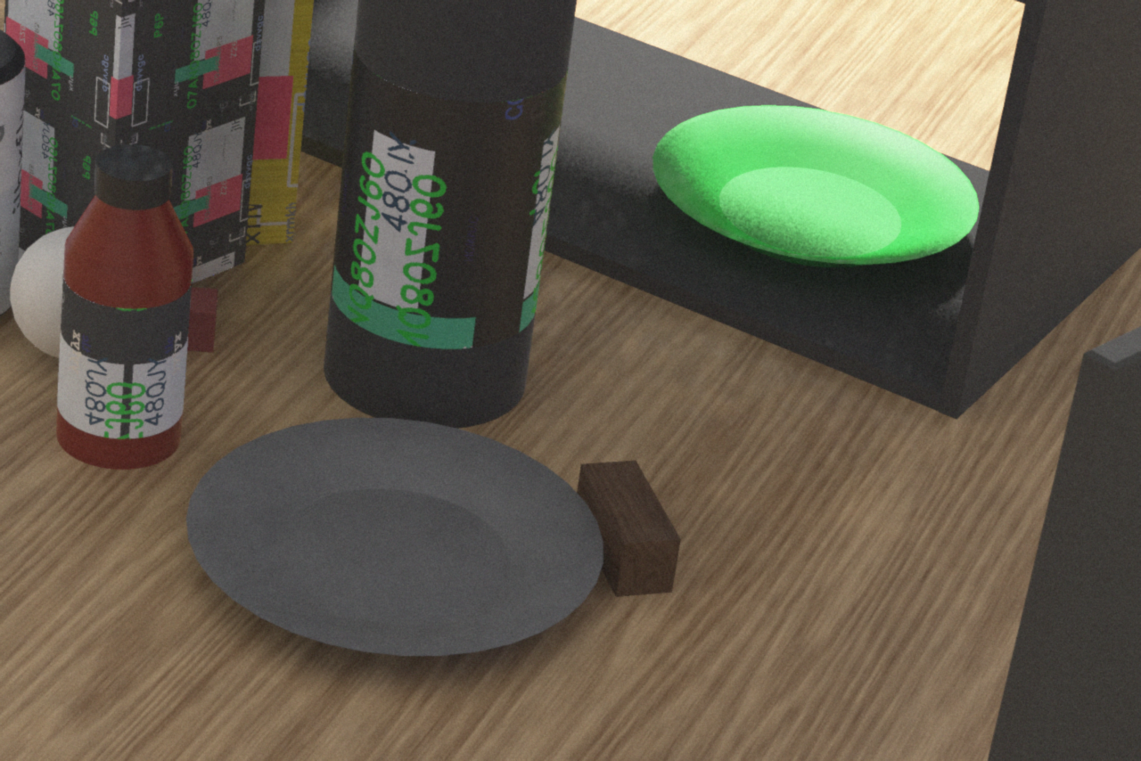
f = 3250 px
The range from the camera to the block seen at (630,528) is 128 cm.
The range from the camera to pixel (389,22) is 129 cm.
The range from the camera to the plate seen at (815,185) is 158 cm.
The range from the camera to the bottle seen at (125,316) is 128 cm.
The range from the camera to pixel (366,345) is 136 cm.
